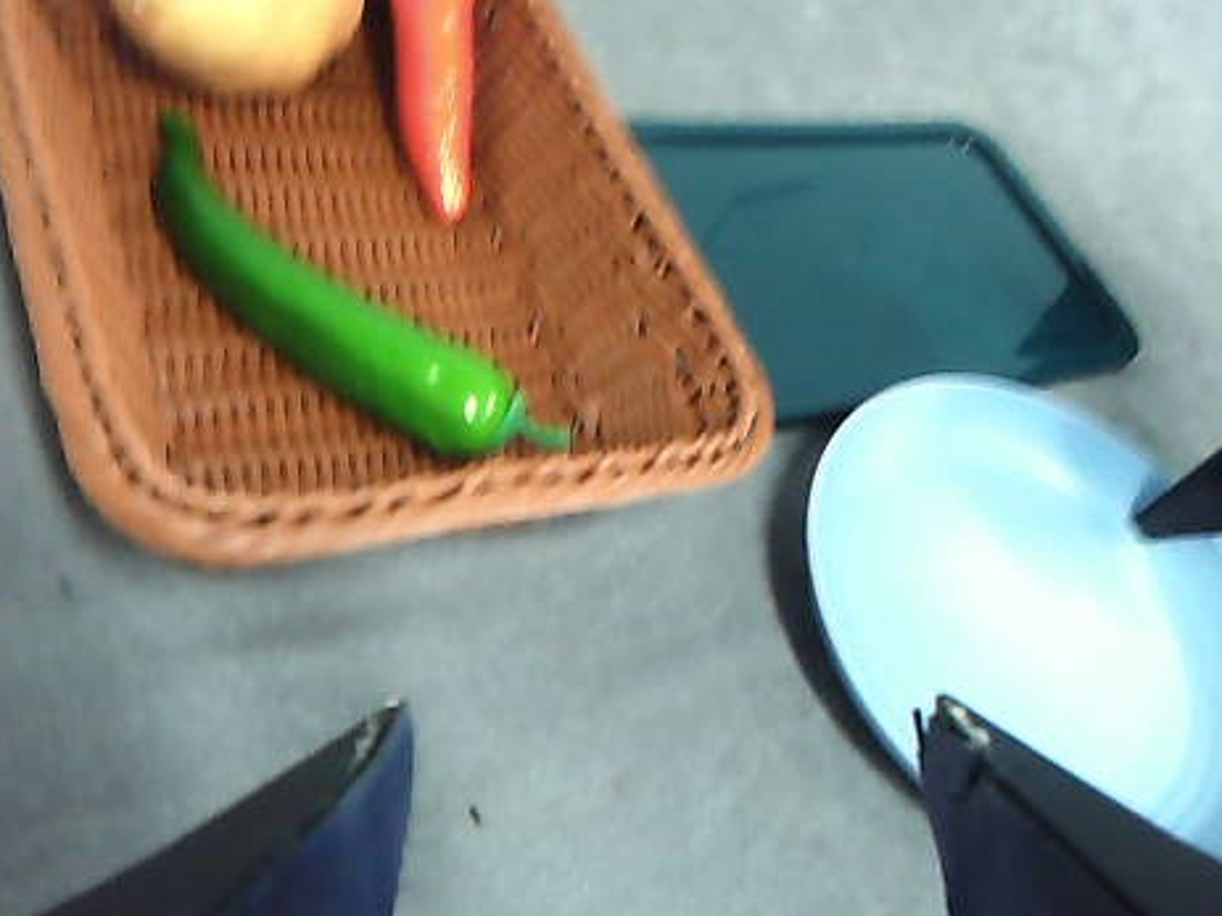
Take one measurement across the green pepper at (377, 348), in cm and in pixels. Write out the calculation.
Real size: about 13.8 cm
Endpoints: (156, 172), (500, 447)
Apparent size = sqrt((500 - 156)^2 + (447 - 172)^2) = 440 px
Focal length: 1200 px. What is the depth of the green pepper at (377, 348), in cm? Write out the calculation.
Depth = focal length * real size / apparent size = 1200 * 13.8 / 440 = 37.6 cm
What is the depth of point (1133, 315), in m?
0.596
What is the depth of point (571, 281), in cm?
40.9
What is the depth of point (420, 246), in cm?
41.4
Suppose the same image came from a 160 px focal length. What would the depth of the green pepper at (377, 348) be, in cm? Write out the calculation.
Depth = focal length * real size / apparent size = 160 * 13.8 / 440 = 5.0 cm
